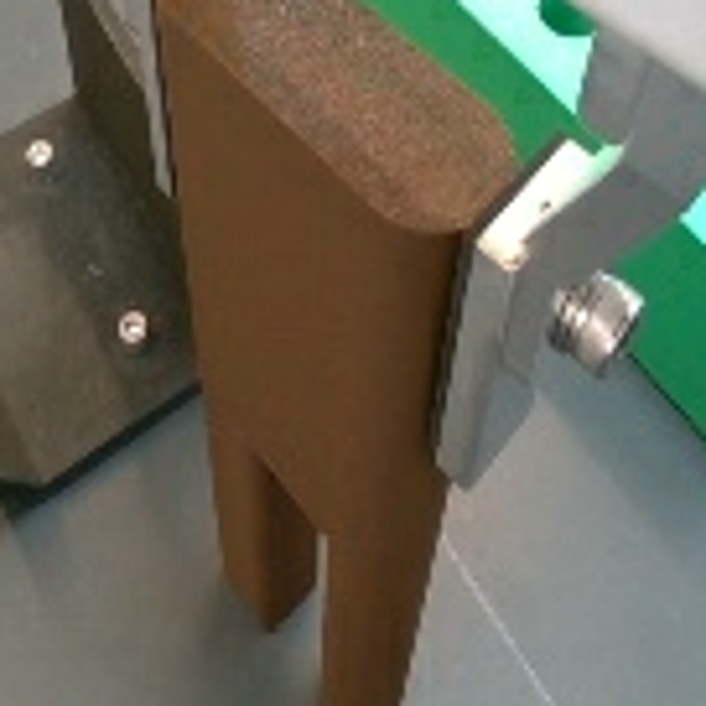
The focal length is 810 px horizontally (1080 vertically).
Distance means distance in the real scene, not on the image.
line length pixel (137,667) to pixel (609,80) = 0.188 m
real distance pixel (314,391) to pixel (500,225) = 0.048 m
pixel (500,225) z distance from camera = 0.109 m
pixel (314,391) depth estimate = 0.145 m
depth of pixel (449,314) = 0.120 m
pixel (625,7) distance to camera = 0.076 m
pixel (609,80) distance to camera = 0.094 m
camera range to pixel (308,173) = 0.119 m
